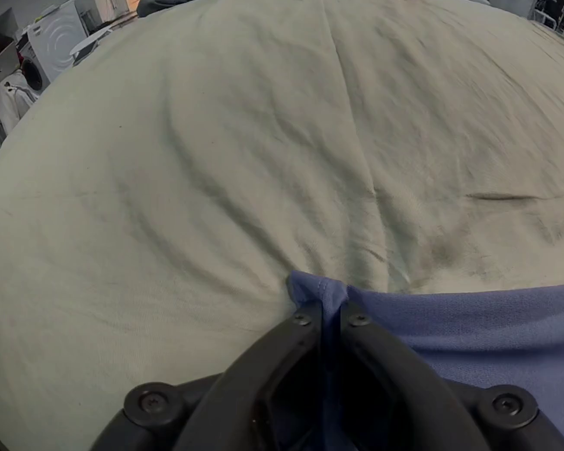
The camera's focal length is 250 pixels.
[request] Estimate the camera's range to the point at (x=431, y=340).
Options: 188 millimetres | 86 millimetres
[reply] 86 millimetres
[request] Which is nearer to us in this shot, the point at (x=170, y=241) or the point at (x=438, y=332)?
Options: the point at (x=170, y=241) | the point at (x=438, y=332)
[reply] the point at (x=438, y=332)
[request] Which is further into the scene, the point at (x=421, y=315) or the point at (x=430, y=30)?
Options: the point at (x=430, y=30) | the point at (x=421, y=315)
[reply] the point at (x=430, y=30)
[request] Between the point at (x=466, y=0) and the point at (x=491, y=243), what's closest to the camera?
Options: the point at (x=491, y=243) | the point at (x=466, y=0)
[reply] the point at (x=491, y=243)
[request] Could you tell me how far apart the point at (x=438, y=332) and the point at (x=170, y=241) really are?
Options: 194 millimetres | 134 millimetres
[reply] 134 millimetres
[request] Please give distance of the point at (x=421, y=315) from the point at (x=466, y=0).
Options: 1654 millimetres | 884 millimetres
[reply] 884 millimetres
